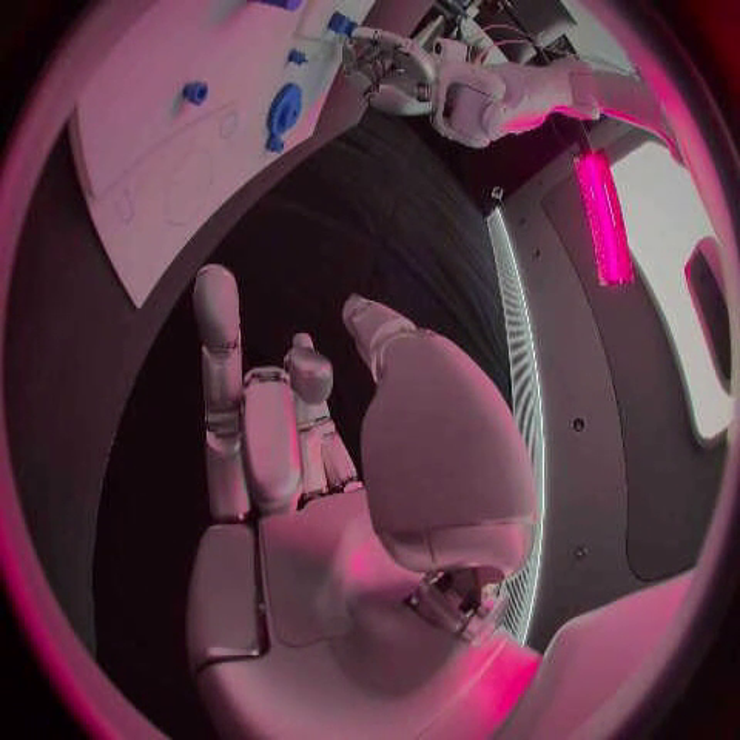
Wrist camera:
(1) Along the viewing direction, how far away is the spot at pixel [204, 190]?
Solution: I'd estimate 0.143 m.
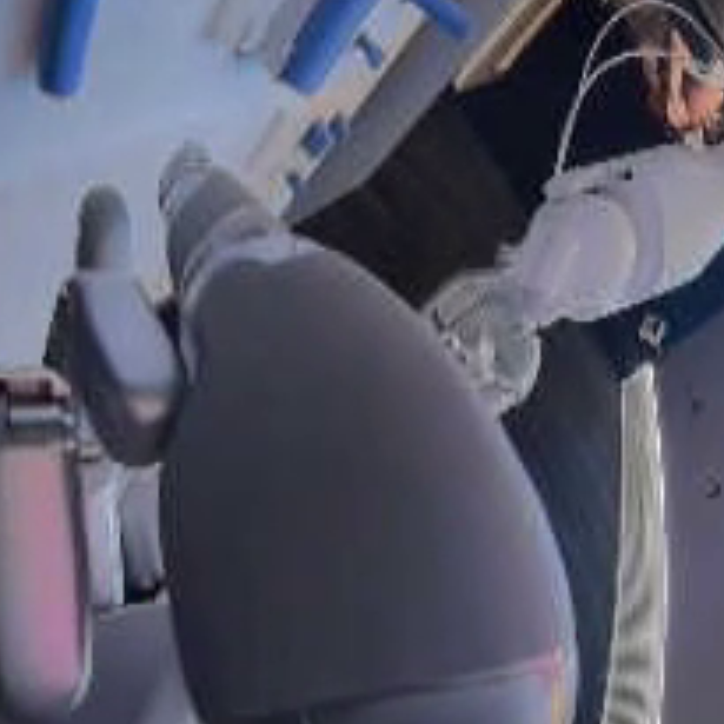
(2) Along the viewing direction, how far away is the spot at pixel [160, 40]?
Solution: I'd estimate 0.152 m.
